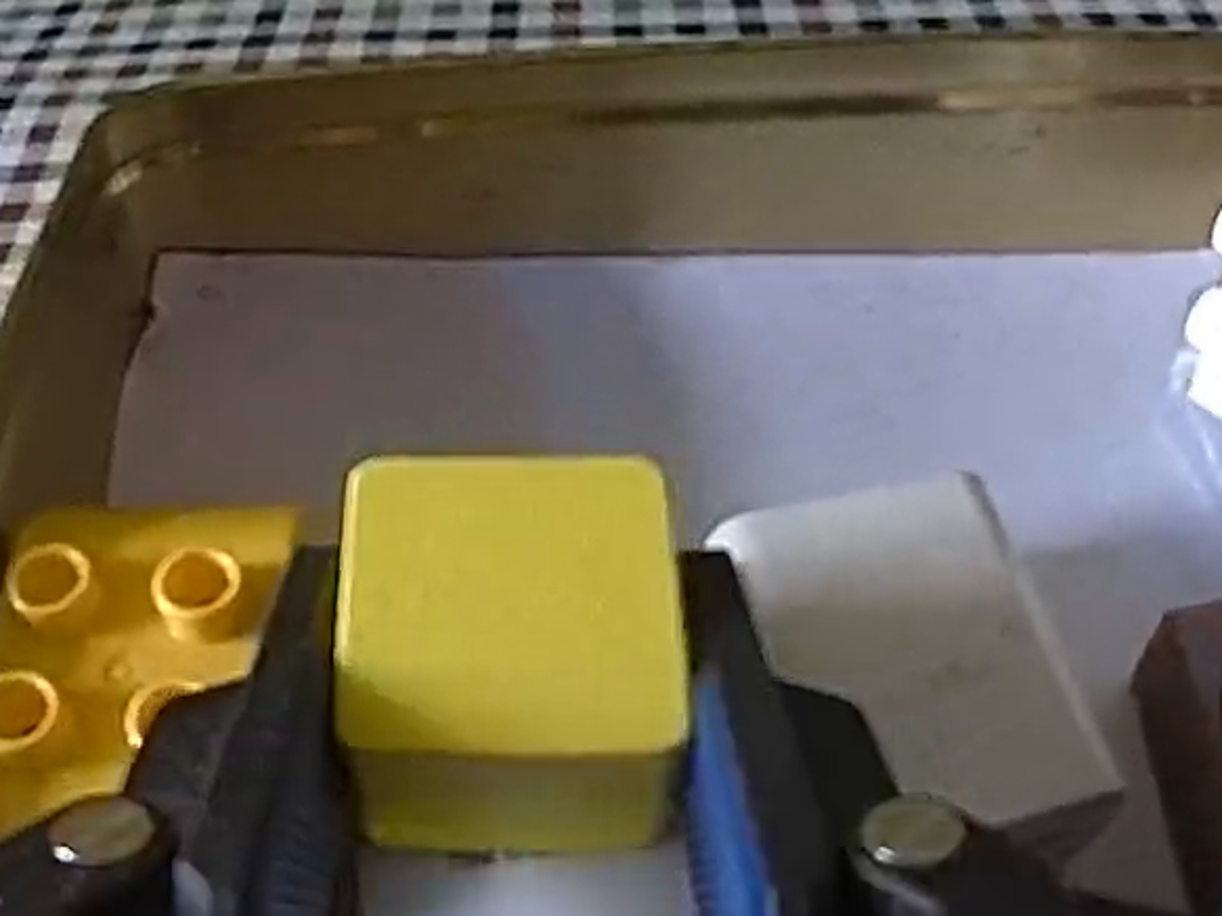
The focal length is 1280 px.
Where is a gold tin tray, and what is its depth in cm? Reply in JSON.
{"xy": [761, 89], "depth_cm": 18.7}
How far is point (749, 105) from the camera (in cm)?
18.8
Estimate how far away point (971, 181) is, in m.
0.20
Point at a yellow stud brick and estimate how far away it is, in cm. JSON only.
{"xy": [112, 644], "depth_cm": 11.6}
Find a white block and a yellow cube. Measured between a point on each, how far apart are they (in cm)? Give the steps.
White block: pixel (898, 619), depth ≈ 13.5 cm
Yellow cube: pixel (510, 644), depth ≈ 10.1 cm
Gap in the image plane ≈ 4.4 cm
Depth gap = 13.5 − 10.1 = 3.4 cm
Distance = √(gap in the image plane² + depth gap²) = √(4.4² + 3.4²) = 5.6 cm
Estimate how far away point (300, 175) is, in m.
0.19
